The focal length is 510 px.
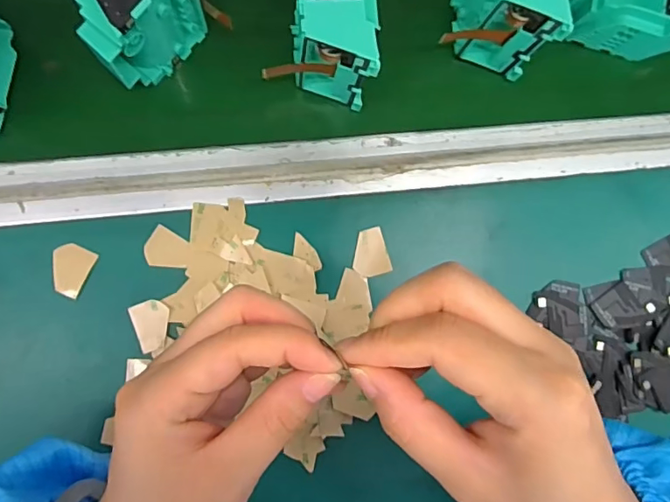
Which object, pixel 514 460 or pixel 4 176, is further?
pixel 4 176

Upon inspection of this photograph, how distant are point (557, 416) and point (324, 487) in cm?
20.5

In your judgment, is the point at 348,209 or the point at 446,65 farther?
the point at 446,65

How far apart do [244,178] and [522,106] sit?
8.20 inches

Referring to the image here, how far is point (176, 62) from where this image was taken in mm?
324

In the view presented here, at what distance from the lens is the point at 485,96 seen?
371 millimetres

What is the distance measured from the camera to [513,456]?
16.1 centimetres

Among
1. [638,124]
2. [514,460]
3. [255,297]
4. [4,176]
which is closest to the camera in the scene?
[514,460]

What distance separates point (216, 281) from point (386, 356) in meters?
0.165

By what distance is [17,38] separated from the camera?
1.028 ft

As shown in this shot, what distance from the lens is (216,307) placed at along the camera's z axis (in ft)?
0.654

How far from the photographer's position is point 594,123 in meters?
0.351

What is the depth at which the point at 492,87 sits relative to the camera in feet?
1.205

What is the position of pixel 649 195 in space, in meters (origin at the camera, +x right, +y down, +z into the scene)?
(0.214, -0.038, 0.349)

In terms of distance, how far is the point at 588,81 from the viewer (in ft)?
1.223

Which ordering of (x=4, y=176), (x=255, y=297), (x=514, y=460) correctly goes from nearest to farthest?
(x=514, y=460), (x=255, y=297), (x=4, y=176)

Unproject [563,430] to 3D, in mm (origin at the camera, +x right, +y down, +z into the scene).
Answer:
(68, 53, 152)

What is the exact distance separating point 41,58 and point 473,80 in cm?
28.7

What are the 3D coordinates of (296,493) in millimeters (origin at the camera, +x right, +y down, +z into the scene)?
(-24, 151, 318)

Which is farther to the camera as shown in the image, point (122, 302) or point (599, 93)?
point (599, 93)

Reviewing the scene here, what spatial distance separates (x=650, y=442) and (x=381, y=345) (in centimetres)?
14.6

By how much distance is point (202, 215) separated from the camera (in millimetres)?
318

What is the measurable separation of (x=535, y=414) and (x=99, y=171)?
277 millimetres
